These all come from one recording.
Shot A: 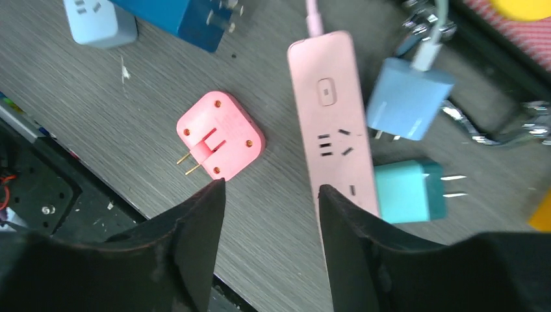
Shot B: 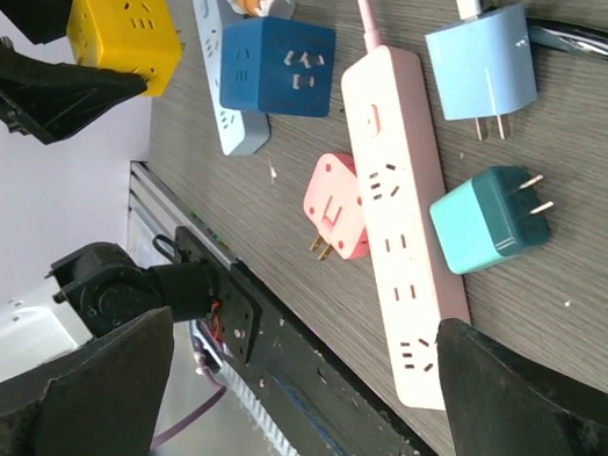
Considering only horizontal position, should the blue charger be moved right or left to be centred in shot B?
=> Left.
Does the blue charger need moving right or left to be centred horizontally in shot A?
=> Left.
